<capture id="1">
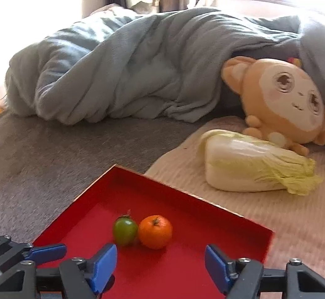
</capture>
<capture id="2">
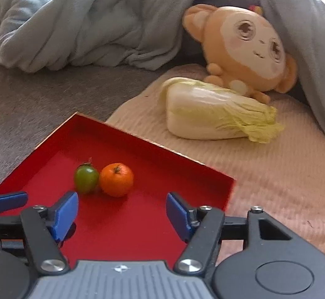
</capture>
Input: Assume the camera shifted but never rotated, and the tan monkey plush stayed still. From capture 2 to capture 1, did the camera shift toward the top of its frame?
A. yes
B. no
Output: A. yes
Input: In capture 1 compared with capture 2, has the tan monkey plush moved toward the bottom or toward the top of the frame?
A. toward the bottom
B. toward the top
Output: A. toward the bottom
